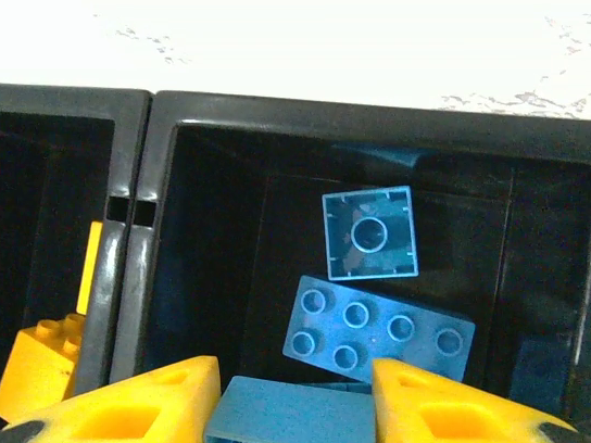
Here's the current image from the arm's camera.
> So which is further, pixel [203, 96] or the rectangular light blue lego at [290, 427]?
pixel [203, 96]
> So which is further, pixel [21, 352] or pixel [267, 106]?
pixel [21, 352]
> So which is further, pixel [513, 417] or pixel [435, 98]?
pixel [435, 98]
